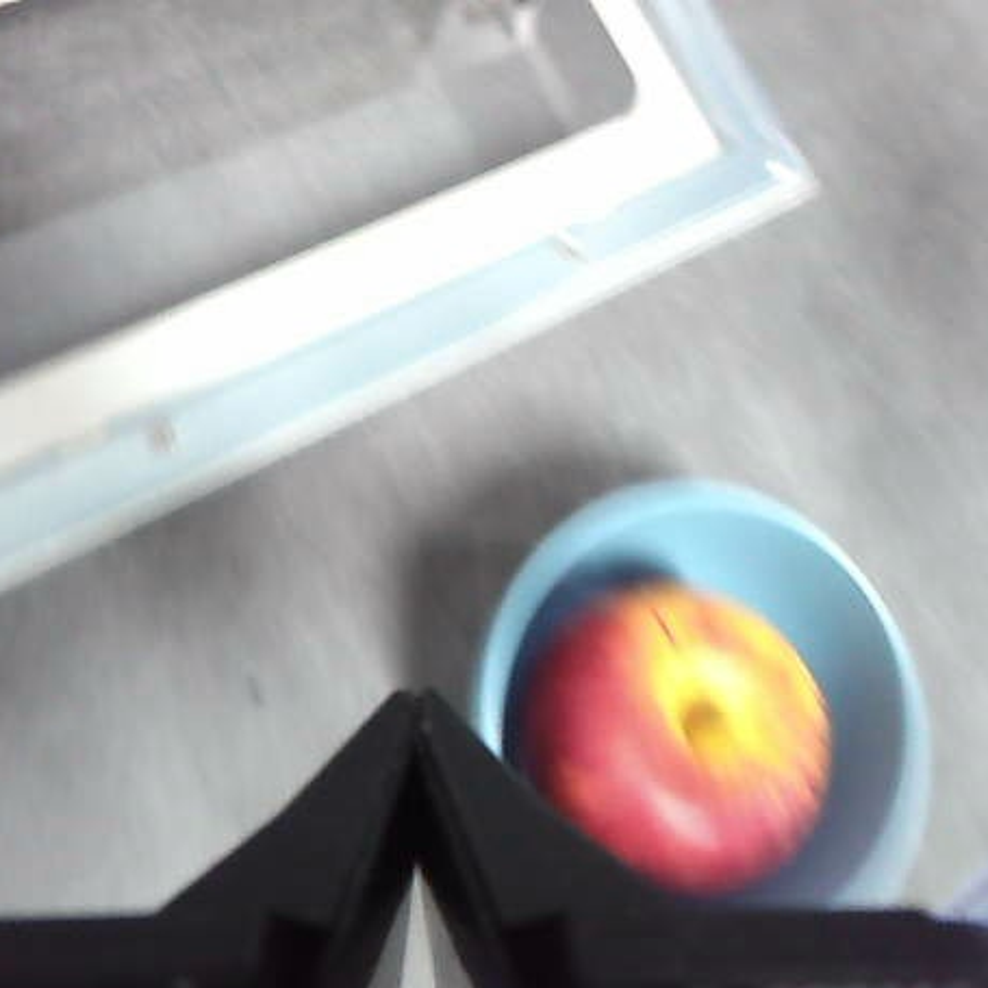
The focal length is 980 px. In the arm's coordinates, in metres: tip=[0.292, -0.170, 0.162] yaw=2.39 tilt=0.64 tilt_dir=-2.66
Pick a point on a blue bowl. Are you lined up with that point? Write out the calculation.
Blue bowl: at (728, 541)
Where the gripper would land if it went straight down: (282, 764)
Error right in the picture: about 0.117 m
Error up in the picture: about 0.060 m
Picture right, in the arm's axes = (cos(yaw), sin(yaw)) = (cos(2.39), sin(2.39)) = (-0.731, 0.683)
Picture up, in the arm's axes = (-sin(yaw), cos(yaw)) = (-0.683, -0.731)
Move = error right * picture right + error up * picture up = 0.117 * (-0.731, 0.683) + 0.060 * (-0.683, -0.731) = (-0.127, 0.036) m
Goal = tip + move = (0.292, -0.170) + (-0.127, 0.036) = (0.165, -0.134) m
Length of the move = sqrt((-0.127)^2 + 0.036^2) = 0.132 m
Lined up (within 0.02 m)? 0.132 >= 0.02, so no
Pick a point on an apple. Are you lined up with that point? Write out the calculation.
Apple: at (674, 726)
Where the gripper would land if it went straight down: (282, 764)
Error right in the picture: about 0.085 m
Error up in the picture: about 0.008 m
Picture right, in the arm's axes = (cos(yaw), sin(yaw)) = (cos(2.39), sin(2.39)) = (-0.731, 0.683)
Picture up, in the arm's axes = (-sin(yaw), cos(yaw)) = (-0.683, -0.731)
Move = error right * picture right + error up * picture up = 0.085 * (-0.731, 0.683) + 0.008 * (-0.683, -0.731) = (-0.068, 0.052) m
Goal = tip + move = (0.292, -0.170) + (-0.068, 0.052) = (0.224, -0.118) m
Length of the move = sqrt((-0.068)^2 + 0.052^2) = 0.086 m
Lined up (within 0.02 m)? 0.086 >= 0.02, so no
